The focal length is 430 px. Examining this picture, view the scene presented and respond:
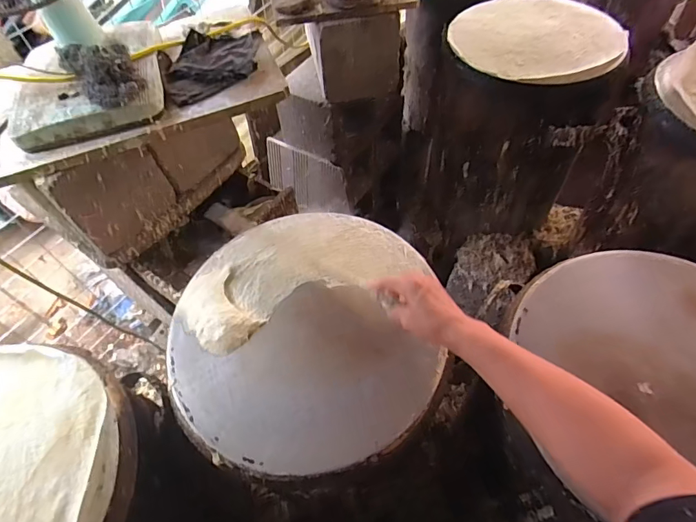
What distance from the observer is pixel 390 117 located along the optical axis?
4.595 feet

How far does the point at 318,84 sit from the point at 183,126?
488mm

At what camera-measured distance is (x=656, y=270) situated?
58.3 cm

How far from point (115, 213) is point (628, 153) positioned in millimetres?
1009

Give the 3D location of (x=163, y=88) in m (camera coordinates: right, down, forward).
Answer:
(-0.304, -0.284, 0.713)

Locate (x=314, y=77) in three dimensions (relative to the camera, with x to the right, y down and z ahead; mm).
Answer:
(-85, -468, 1107)

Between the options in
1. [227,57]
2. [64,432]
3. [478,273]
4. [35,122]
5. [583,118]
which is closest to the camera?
[64,432]

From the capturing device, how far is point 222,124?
905 millimetres

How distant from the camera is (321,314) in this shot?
1.942 ft

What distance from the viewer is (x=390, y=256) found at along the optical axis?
0.63 metres

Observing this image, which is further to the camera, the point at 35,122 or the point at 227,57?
the point at 227,57

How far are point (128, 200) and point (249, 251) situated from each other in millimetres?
301

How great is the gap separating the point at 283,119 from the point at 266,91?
1.632 ft

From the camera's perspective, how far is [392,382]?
0.54m

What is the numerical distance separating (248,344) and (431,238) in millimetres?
842

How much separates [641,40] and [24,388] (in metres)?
2.03

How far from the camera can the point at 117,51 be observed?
0.68 meters

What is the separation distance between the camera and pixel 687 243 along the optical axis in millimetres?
843

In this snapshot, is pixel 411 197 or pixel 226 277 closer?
pixel 226 277

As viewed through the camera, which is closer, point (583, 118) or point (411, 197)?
point (583, 118)

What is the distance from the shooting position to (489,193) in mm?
1099

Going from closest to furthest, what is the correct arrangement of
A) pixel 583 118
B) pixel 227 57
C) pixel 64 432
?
pixel 64 432 → pixel 227 57 → pixel 583 118

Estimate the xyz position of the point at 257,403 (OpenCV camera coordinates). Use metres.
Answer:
(-0.112, 0.177, 0.538)
